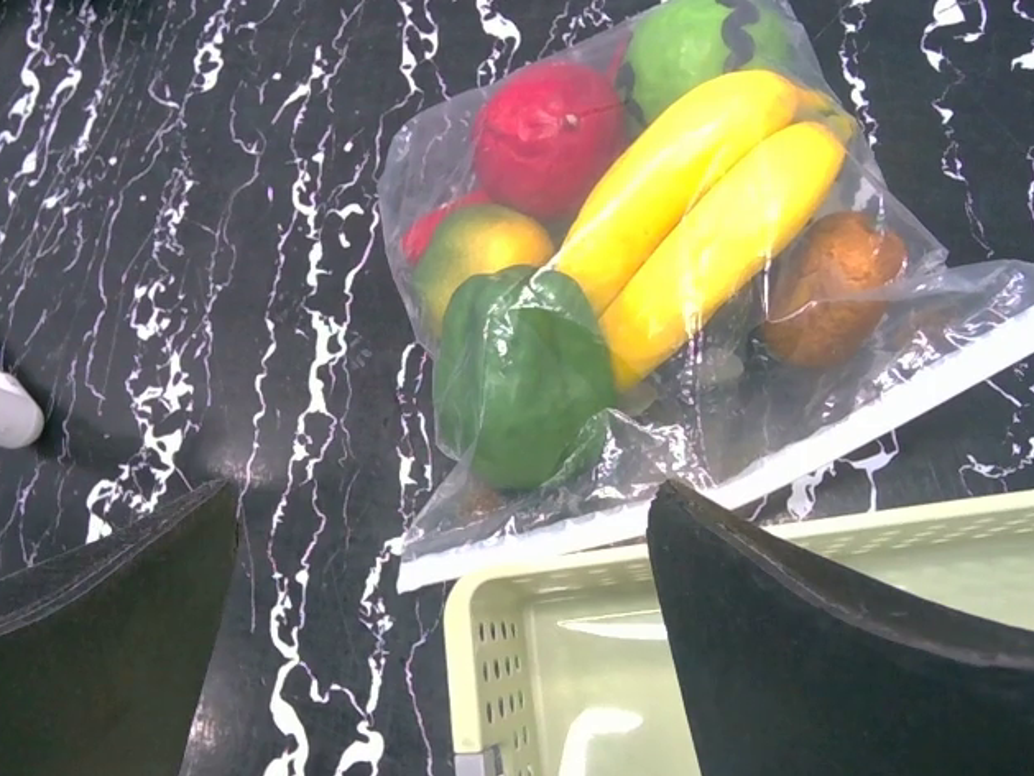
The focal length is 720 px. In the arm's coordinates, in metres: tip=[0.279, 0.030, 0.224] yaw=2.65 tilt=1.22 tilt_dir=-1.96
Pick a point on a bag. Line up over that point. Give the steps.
Bag: pixel (692, 311)
Spot straight below the gripper: (542, 562)
Offset right in the picture ≈ 0.065 m
Offset up in the picture ≈ 0.093 m
Picture right, in the arm's axes = (cos(yaw), sin(yaw)) = (cos(2.65), sin(2.65)) = (-0.882, 0.472)
Picture up, in the arm's axes = (-sin(yaw), cos(yaw)) = (-0.472, -0.882)
Move = offset right × picture right + offset up × picture up = 0.065 × (-0.882, 0.472) + 0.093 × (-0.472, -0.882) = (-0.101, -0.051) m
New position = tip + move = (0.279, 0.030) + (-0.101, -0.051) = (0.178, -0.021) m
Distance to move = √((-0.101)² + (-0.051)²) = 0.113 m
Lined up before moving (within 0.02 m)? 0.113 ≥ 0.02, so no
